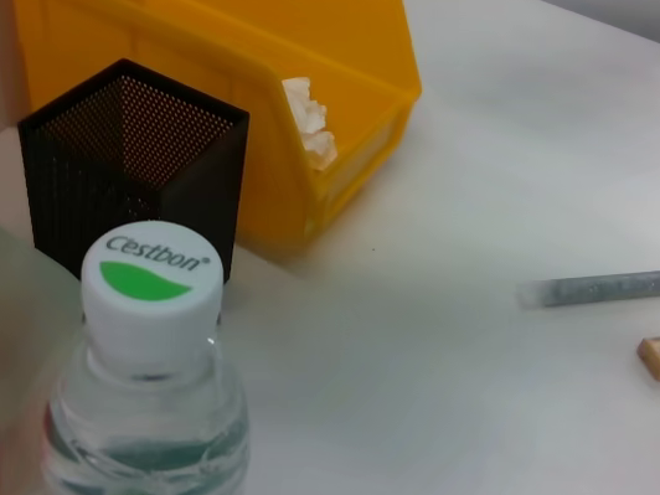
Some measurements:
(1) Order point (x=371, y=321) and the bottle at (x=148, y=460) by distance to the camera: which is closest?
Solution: the bottle at (x=148, y=460)
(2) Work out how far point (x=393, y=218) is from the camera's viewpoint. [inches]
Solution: roughly 19.0 in
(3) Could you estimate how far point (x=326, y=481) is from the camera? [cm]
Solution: roughly 33.6 cm
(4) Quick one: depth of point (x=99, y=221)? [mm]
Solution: roughly 320 mm
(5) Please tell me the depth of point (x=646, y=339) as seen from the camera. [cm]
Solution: roughly 42.4 cm
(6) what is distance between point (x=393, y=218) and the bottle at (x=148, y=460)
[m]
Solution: roughly 0.315 m
